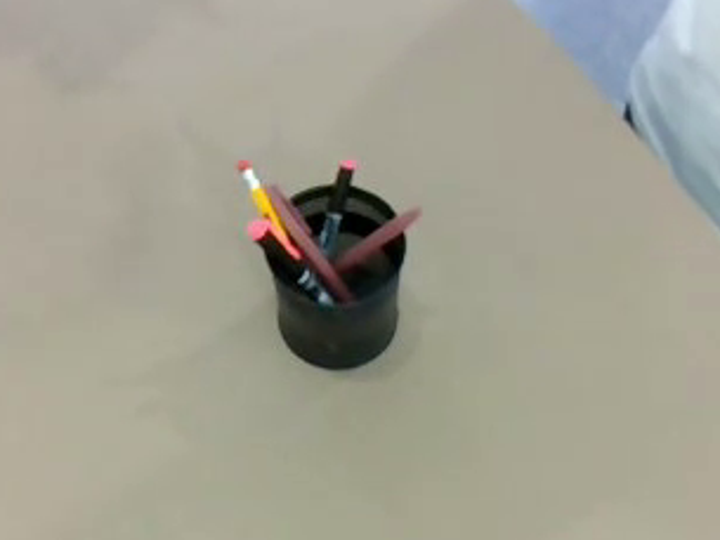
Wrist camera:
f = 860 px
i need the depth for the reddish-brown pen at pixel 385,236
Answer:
In this image, the depth of the reddish-brown pen at pixel 385,236 is roughly 50.5 cm.
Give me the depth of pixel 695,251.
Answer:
From the viewpoint of this photo, pixel 695,251 is 61.3 cm away.
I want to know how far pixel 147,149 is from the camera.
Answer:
The camera depth at pixel 147,149 is 65.4 cm.
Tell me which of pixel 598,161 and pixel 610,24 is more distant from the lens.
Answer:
Between pixel 598,161 and pixel 610,24, the greater distance from the camera belongs to pixel 610,24.
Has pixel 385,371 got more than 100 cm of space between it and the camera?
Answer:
No
